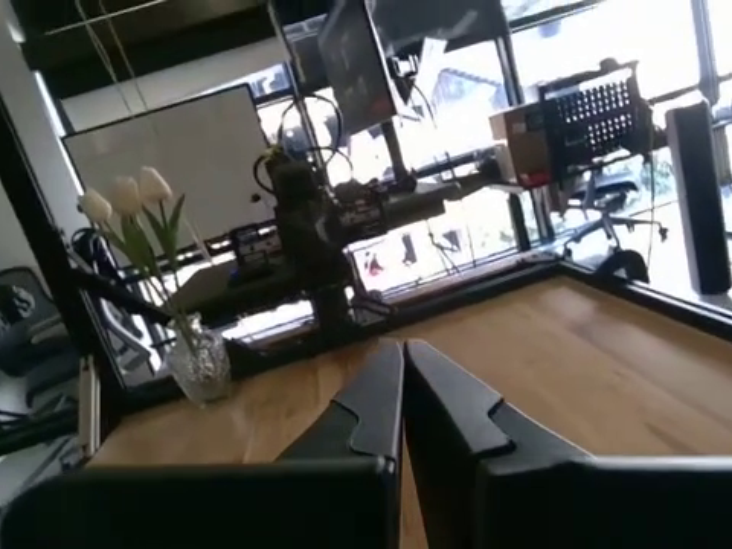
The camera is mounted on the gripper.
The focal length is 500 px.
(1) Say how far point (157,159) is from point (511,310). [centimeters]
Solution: Just about 294.0 cm.
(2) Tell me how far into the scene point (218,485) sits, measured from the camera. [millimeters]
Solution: It's 34 mm away.
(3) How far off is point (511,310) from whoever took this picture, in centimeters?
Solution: It's roughly 71.1 cm from the lens.
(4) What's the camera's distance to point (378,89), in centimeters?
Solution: I'd estimate 113.7 cm.
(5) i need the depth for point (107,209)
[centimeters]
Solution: I'd say 66.9 cm.
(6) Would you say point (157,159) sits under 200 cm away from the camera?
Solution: no
